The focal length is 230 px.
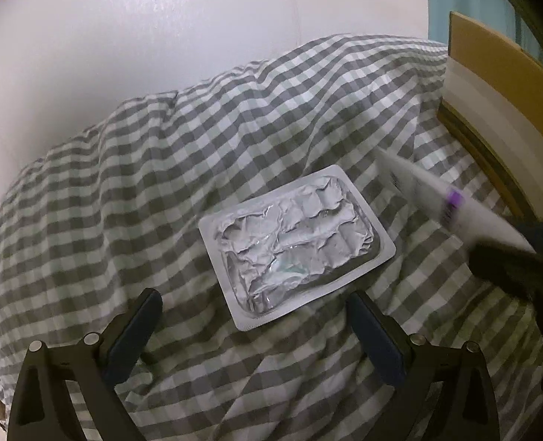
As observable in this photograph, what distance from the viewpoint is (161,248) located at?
126mm

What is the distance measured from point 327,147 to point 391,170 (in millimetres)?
52

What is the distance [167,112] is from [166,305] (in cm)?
14.2

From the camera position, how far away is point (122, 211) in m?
0.124

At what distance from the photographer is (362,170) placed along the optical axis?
13.4 centimetres

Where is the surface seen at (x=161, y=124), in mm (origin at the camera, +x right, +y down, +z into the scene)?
(-82, -73, 147)

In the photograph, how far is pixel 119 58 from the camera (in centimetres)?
14.6

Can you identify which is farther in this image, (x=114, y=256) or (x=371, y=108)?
(x=371, y=108)

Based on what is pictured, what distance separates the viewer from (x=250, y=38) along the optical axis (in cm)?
19.5

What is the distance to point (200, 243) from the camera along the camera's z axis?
0.125 metres

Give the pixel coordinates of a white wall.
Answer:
(187, 28)

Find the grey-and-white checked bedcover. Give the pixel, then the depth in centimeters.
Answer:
[150, 180], 13.5 centimeters

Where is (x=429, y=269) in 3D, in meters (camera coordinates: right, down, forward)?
(0.083, 0.025, 0.097)

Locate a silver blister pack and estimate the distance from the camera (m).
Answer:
[297, 247], 0.117 m

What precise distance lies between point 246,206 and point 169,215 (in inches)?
1.94

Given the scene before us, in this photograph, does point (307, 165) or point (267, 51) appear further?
point (267, 51)

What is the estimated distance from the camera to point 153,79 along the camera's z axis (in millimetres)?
183

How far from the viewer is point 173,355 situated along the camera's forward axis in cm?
10.0

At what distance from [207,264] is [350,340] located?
8.3cm

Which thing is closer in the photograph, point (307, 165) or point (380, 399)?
point (380, 399)
